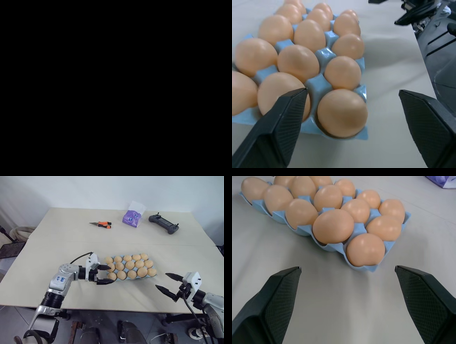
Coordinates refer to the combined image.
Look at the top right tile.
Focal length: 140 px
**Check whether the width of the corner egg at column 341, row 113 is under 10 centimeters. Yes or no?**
Yes

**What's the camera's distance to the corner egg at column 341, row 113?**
10.7 centimeters

